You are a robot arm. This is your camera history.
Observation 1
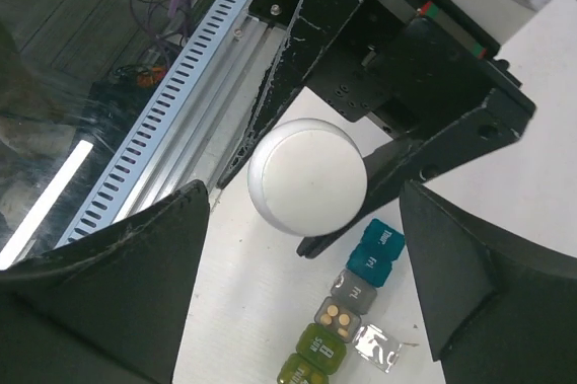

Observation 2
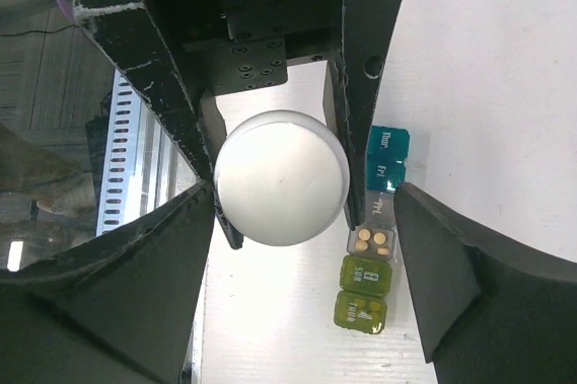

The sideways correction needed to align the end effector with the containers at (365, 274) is 4.8 cm right.
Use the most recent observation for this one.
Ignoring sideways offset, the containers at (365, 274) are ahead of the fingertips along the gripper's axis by 4.3 cm.
